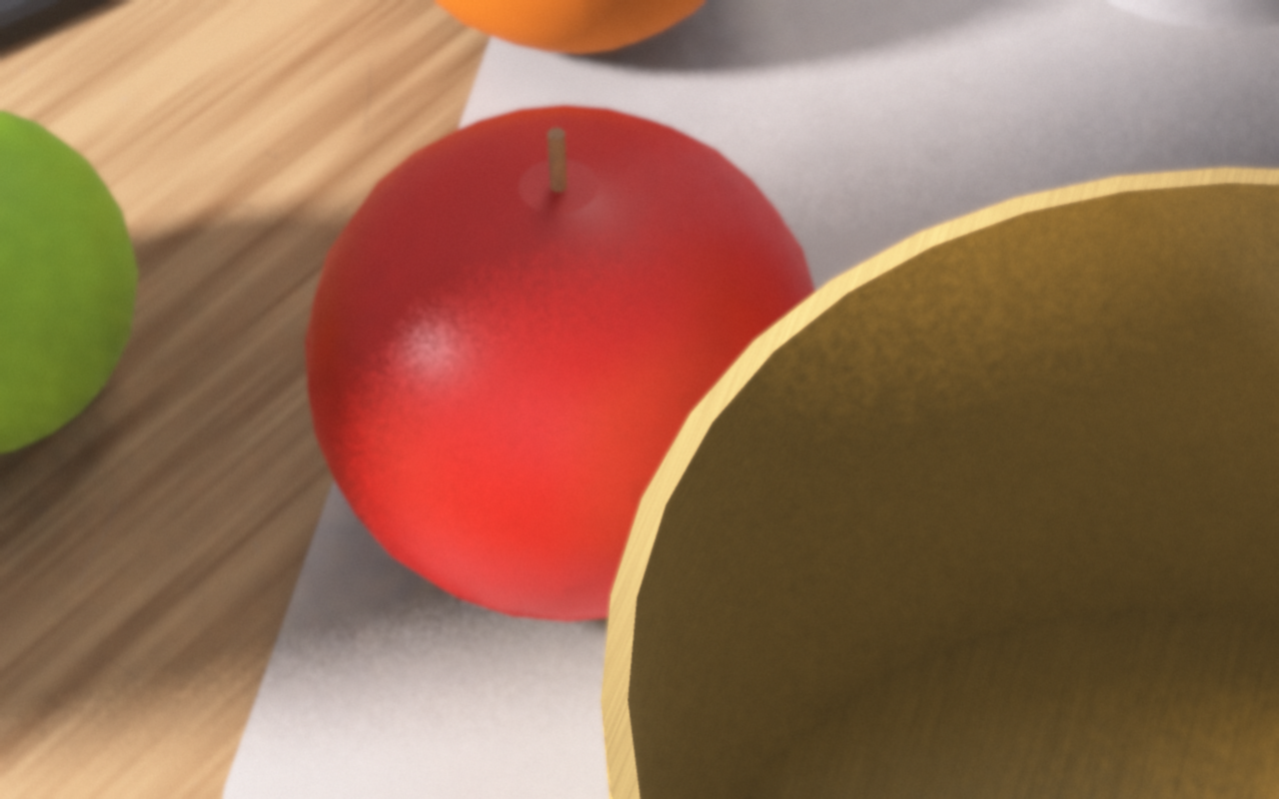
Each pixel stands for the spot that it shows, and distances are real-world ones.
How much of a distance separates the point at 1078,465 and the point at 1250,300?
0.128ft

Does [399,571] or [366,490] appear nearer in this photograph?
[366,490]

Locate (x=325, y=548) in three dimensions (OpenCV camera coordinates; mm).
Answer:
(-53, 25, 406)

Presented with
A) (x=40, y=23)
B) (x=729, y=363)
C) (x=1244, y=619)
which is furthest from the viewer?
(x=40, y=23)

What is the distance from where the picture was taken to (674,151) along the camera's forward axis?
14.40 inches

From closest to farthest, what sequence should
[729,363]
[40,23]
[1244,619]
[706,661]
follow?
[706,661] → [729,363] → [1244,619] → [40,23]

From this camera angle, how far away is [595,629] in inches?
15.51

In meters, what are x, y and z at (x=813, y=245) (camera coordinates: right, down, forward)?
(0.033, -0.029, 0.453)

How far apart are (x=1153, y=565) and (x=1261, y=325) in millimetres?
54

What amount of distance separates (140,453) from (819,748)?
13.2cm

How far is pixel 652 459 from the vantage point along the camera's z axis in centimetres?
34.7

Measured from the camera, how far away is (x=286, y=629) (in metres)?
0.395

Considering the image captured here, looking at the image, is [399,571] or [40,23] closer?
[399,571]

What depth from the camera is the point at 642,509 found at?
0.288 metres

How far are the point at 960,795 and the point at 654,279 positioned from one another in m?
0.092

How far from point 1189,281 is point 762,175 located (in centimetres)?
14.2

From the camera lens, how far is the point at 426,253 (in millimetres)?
352

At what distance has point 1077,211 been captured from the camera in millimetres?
324

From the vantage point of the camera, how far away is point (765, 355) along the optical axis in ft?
0.999

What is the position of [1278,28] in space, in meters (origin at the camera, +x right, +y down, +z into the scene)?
(0.130, -0.076, 0.494)

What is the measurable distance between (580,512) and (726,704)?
0.113 feet

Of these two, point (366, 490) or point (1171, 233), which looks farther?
point (366, 490)

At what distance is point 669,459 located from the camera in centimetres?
29.3
